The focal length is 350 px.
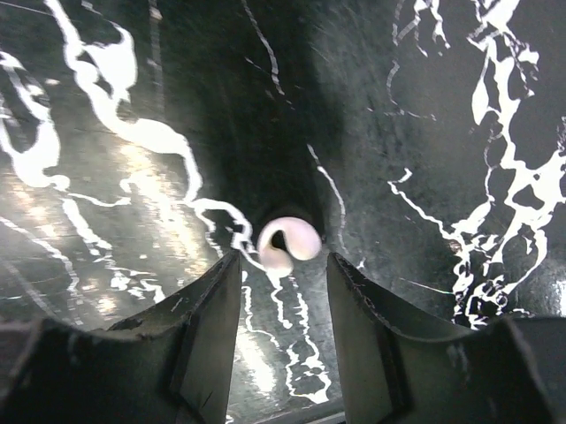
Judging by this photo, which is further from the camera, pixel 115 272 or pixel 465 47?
pixel 115 272

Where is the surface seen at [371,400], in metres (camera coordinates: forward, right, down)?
(0.075, 0.019, 0.040)

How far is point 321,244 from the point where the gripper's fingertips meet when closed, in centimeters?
2.1

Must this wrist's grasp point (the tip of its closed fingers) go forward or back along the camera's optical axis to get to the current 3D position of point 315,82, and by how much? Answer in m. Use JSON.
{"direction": "back", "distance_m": 0.021}

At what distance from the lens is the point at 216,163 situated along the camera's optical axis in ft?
0.453

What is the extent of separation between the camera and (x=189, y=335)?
7.4 cm

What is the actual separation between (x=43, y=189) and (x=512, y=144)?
194mm

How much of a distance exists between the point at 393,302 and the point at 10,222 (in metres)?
0.151

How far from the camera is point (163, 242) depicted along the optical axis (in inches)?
5.91

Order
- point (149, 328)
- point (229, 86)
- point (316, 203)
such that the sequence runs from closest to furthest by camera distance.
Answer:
point (149, 328)
point (229, 86)
point (316, 203)

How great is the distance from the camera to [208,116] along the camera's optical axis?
0.130 m

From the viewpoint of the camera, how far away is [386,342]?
0.208 feet

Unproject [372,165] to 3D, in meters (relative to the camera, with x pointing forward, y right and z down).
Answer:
(0.145, 0.036, -0.021)

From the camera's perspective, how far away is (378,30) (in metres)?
0.123

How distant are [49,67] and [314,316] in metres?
0.152

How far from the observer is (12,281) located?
0.151 meters

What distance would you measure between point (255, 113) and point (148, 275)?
0.087m

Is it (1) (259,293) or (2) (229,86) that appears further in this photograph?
(1) (259,293)

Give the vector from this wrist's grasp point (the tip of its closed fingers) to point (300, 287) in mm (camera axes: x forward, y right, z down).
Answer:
(18, 8, 15)

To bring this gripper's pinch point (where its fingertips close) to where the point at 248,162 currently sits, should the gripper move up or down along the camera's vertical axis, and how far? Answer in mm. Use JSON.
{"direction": "up", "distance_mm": 41}

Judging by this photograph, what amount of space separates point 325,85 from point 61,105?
0.316ft

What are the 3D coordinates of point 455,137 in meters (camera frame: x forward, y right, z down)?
(0.143, 0.070, -0.033)

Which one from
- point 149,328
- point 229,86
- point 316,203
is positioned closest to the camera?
point 149,328

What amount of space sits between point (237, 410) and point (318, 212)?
132 mm

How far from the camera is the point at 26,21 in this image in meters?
0.112

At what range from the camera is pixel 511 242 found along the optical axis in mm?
168

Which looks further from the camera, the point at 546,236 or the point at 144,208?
the point at 546,236
